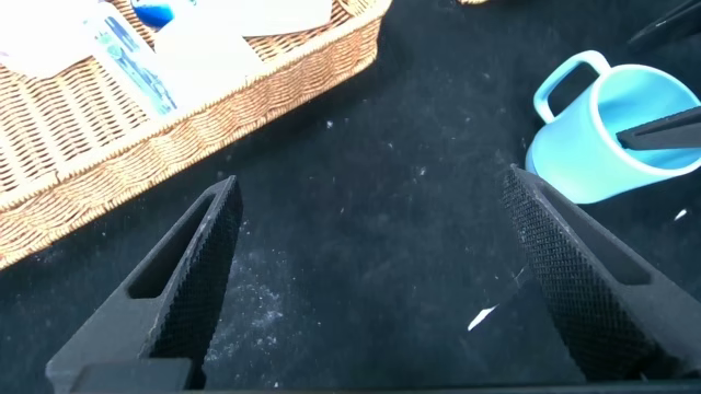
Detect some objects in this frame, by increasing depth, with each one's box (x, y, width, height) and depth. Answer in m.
1. light blue mug: [526, 50, 175, 154], 0.247 m
2. blue and white packet: [84, 2, 93, 115], 0.273 m
3. white paper: [156, 7, 107, 100], 0.278 m
4. wicker basket: [0, 0, 391, 268], 0.282 m

